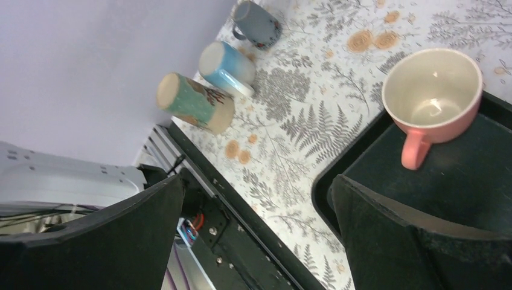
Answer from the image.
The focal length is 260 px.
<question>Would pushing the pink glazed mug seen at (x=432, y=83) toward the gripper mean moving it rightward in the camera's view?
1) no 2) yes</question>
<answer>1) no</answer>
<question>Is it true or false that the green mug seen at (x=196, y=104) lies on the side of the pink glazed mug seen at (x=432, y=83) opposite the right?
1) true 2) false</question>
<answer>1) true</answer>
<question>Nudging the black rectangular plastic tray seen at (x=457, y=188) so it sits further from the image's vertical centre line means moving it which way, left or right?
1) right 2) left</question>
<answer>1) right</answer>
